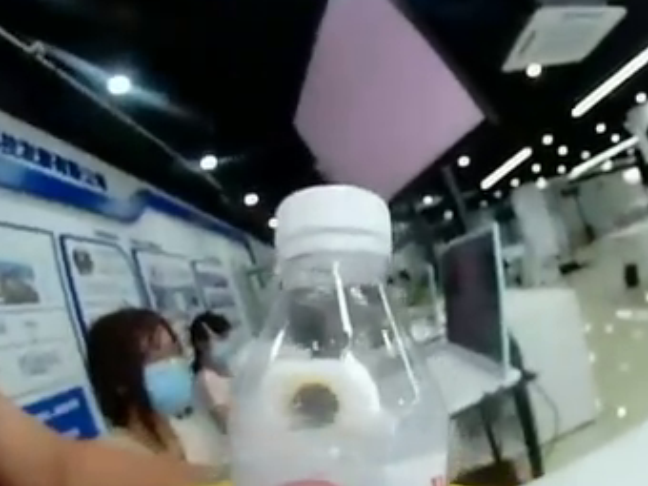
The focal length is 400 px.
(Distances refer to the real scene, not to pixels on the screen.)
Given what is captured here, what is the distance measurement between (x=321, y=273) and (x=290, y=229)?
0.016m

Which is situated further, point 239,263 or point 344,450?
point 239,263

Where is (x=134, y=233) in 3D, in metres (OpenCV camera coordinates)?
(-1.340, -0.109, 2.661)

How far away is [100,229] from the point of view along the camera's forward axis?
2.227 metres

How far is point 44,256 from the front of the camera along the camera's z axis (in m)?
1.622

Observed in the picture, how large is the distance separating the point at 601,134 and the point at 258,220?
204.37 inches

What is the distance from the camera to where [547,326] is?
5.792ft

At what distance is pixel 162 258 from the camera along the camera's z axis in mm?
2970

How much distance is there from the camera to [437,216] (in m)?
4.646

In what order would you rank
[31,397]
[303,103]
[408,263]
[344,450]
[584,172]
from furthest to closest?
[584,172]
[408,263]
[31,397]
[303,103]
[344,450]

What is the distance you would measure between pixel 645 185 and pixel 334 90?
221.13 inches

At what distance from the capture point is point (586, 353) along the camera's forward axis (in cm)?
171.1

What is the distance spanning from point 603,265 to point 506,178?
1.802 metres

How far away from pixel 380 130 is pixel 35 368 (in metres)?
1.558

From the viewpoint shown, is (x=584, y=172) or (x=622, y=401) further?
(x=584, y=172)

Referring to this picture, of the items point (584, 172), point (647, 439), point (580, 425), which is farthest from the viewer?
point (584, 172)

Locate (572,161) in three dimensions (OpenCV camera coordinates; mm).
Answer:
(3531, -1333, 4995)

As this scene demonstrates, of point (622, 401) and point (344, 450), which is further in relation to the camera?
point (622, 401)

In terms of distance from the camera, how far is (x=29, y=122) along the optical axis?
5.808 feet

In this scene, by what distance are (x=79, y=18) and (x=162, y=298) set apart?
6.536 ft

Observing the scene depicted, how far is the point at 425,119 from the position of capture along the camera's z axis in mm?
601

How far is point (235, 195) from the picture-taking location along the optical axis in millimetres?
4935

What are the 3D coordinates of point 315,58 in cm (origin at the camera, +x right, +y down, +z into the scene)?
(-2.0, -38.7, 78.1)
